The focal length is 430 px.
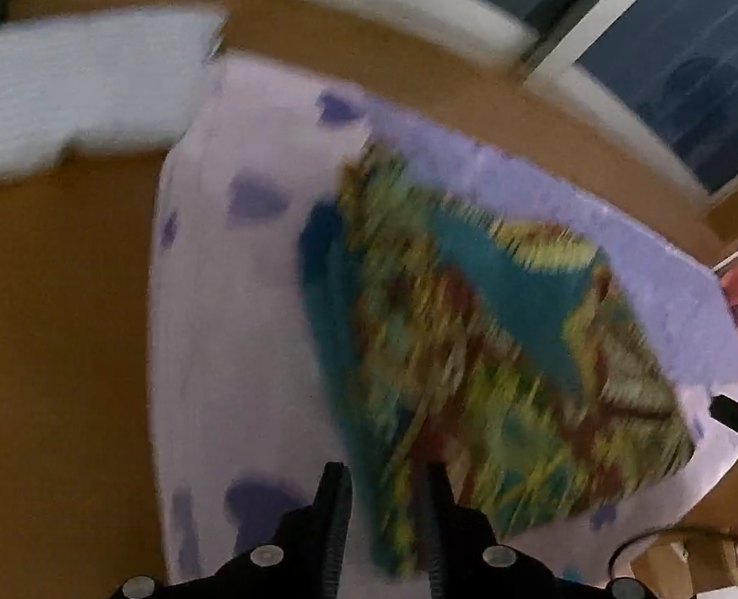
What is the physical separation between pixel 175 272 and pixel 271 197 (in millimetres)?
77

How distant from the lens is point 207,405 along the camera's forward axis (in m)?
0.19

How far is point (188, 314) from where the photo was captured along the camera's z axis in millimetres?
200

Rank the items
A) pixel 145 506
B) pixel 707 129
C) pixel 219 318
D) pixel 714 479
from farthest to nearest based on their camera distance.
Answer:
pixel 707 129
pixel 714 479
pixel 219 318
pixel 145 506

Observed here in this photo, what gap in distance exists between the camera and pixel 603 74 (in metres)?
0.47

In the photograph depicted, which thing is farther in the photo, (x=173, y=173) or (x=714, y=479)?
(x=714, y=479)

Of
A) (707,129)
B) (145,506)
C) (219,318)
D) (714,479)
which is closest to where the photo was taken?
(145,506)

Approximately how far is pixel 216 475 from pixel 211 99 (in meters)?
0.24

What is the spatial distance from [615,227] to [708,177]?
48.6 cm

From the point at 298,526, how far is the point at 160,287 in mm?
156

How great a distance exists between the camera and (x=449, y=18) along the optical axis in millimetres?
392

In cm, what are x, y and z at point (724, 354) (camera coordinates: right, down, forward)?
(65.5, 7.0, 57.7)

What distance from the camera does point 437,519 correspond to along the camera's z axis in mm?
87

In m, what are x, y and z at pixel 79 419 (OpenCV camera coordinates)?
(-0.134, 0.049, 0.156)

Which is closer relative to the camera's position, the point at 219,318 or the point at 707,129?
the point at 219,318

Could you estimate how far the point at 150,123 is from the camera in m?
0.21

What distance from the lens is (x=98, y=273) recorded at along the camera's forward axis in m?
0.19

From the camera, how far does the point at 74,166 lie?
0.675 ft

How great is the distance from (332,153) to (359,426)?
0.19 metres

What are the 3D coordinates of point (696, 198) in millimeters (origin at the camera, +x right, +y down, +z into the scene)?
(739, -269, 743)

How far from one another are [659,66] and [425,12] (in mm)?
379

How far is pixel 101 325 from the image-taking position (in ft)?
0.58

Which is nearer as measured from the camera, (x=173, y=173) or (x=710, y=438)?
(x=173, y=173)
